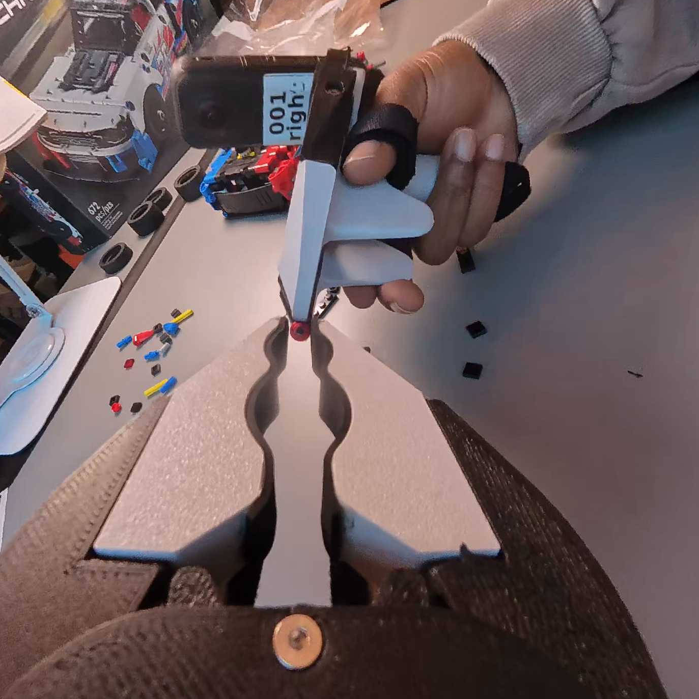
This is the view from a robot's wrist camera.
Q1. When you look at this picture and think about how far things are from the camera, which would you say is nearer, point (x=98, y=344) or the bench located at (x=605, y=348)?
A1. The bench located at (x=605, y=348)

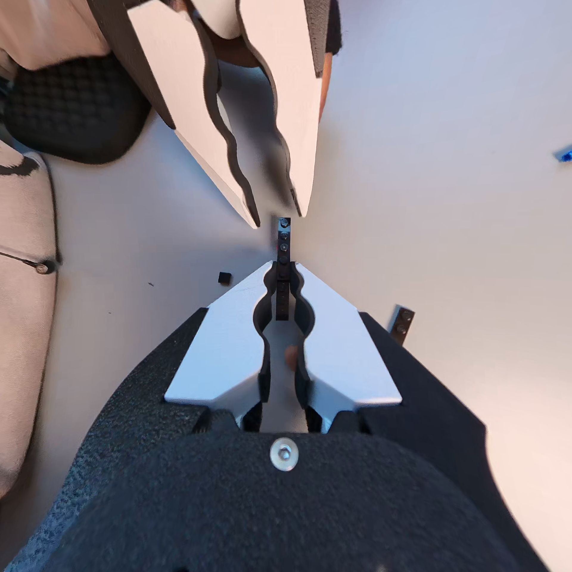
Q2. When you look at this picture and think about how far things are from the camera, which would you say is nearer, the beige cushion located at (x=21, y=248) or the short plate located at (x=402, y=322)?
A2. The short plate

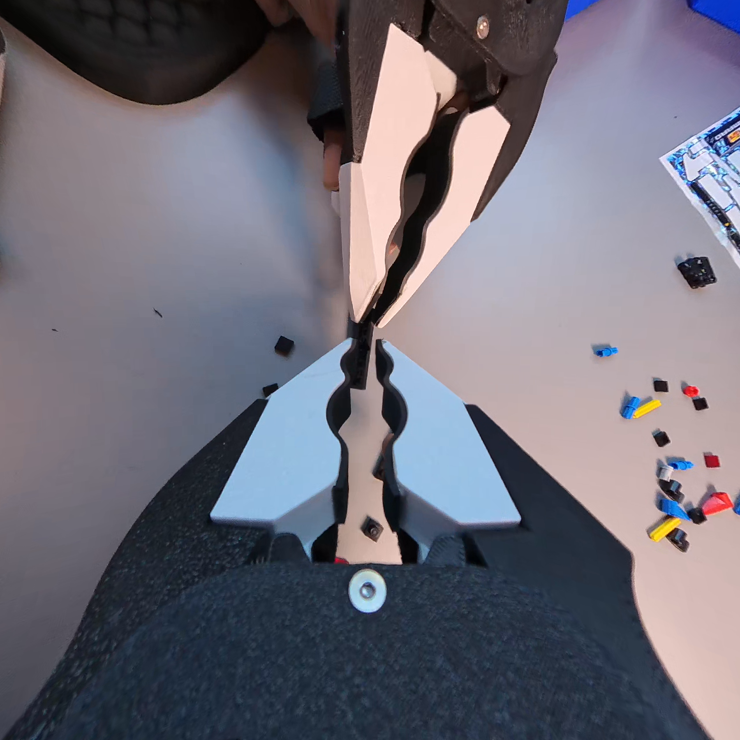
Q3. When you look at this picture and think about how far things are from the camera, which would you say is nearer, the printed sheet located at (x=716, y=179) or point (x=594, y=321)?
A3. Point (x=594, y=321)

